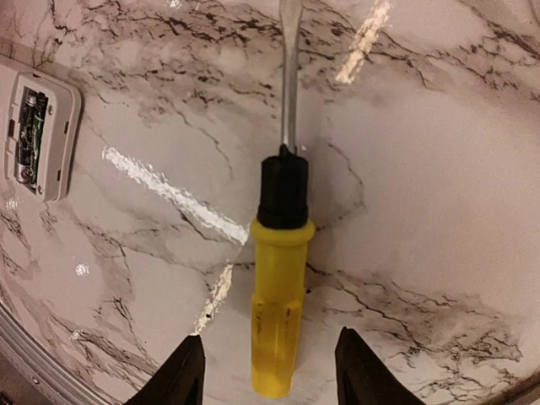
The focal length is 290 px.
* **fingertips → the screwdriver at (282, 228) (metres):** 0.05
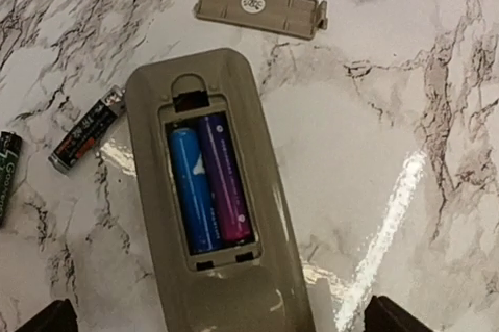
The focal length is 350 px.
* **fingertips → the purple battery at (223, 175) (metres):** 0.05
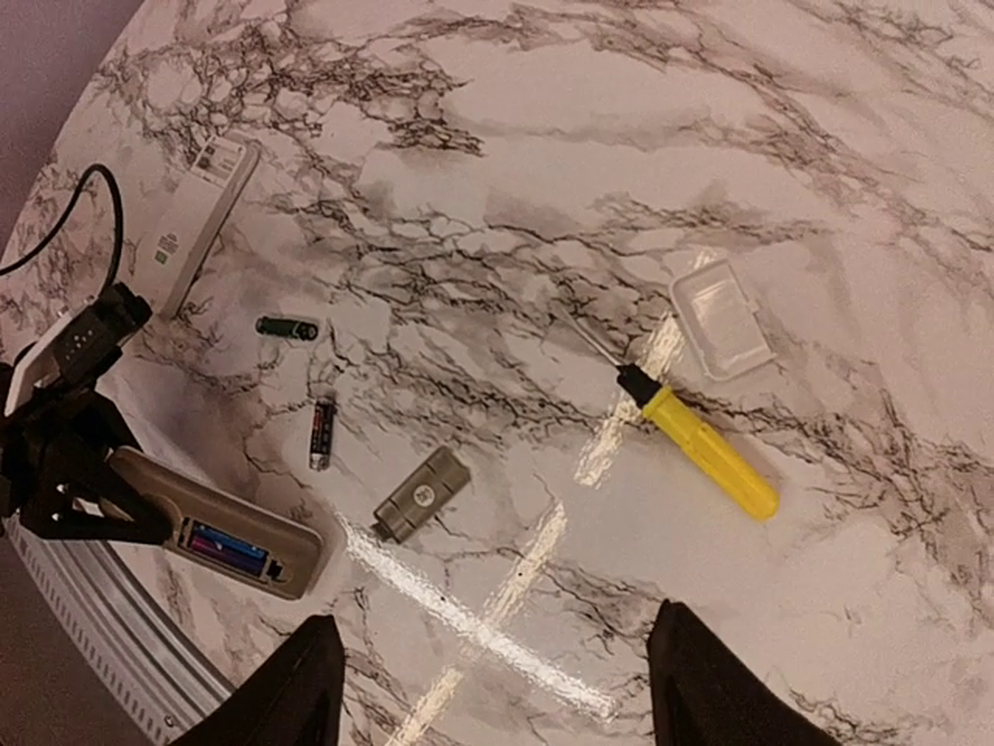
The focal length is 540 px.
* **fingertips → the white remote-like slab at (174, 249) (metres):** 0.36
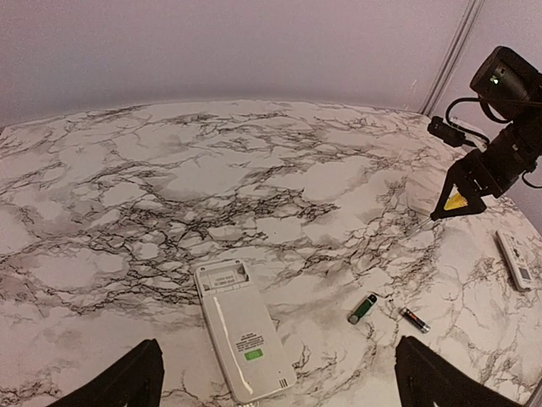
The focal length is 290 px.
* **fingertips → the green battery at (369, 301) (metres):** 0.22
